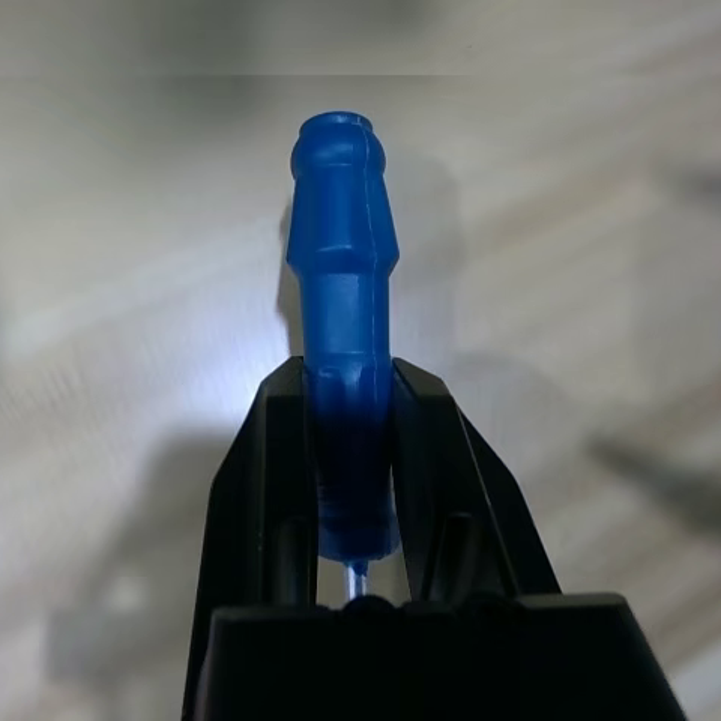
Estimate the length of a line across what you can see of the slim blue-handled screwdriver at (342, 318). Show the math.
Physical size ≈ 8.9 cm
Opposite edges: (342, 113), (342, 562)
Size in pixels = 562 − 113 = 449 px
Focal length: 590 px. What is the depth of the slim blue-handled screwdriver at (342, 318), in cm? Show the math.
Depth = focal length × physical size / size in pixels = 590 × 8.9 / 449 = 11.7 cm
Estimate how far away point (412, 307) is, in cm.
14.7
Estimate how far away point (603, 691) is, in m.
0.06
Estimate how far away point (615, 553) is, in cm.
14.3
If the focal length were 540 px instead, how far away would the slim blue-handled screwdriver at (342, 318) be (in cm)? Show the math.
Depth = focal length × physical size / size in pixels = 540 × 8.9 / 449 = 10.7 cm
